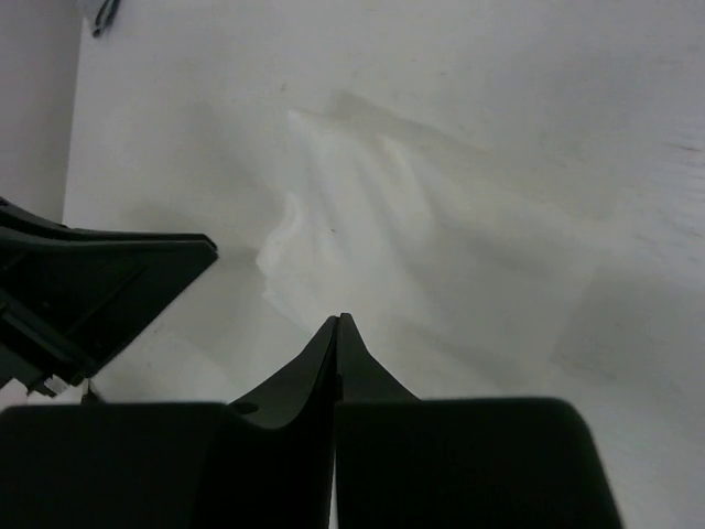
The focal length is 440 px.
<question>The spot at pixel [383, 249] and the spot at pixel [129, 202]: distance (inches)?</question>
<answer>approximately 13 inches</answer>
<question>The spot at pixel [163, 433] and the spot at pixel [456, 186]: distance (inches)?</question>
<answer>approximately 8 inches</answer>
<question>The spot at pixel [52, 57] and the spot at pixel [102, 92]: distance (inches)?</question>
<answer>approximately 6 inches</answer>
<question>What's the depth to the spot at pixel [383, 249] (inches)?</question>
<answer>approximately 9 inches</answer>
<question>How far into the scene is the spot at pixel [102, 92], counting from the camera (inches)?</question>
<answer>approximately 18 inches</answer>
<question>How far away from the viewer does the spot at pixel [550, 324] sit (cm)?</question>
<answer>approximately 18 centimetres</answer>
